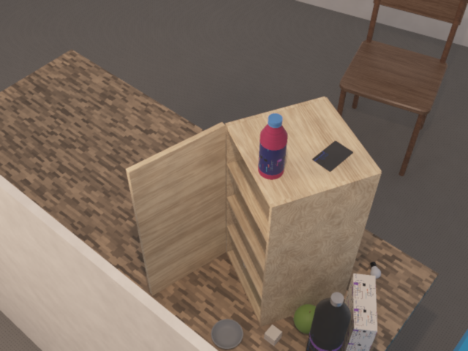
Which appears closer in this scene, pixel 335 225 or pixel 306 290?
pixel 335 225

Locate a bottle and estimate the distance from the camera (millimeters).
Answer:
(273, 148), 1226 millimeters

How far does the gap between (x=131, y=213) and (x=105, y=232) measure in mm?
105

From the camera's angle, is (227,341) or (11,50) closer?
(227,341)

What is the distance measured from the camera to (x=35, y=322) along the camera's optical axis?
208.2 cm

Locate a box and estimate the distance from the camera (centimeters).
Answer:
(361, 314), 146.7 centimeters

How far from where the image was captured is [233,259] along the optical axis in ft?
5.914

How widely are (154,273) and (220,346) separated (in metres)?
0.269

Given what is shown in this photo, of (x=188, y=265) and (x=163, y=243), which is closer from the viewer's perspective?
(x=163, y=243)

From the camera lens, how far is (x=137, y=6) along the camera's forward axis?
4.021m

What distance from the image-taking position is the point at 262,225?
4.547 feet

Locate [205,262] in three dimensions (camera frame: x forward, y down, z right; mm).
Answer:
(1790, 263, -85)

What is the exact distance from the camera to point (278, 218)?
1.290 meters

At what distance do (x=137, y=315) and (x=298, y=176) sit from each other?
1.496 ft

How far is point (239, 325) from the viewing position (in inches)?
64.97

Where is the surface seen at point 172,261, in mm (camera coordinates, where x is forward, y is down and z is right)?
(1669, 243, -175)

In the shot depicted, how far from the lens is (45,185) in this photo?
78.73 inches

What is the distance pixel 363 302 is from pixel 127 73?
247.2 centimetres

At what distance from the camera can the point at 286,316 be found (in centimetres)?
167.9
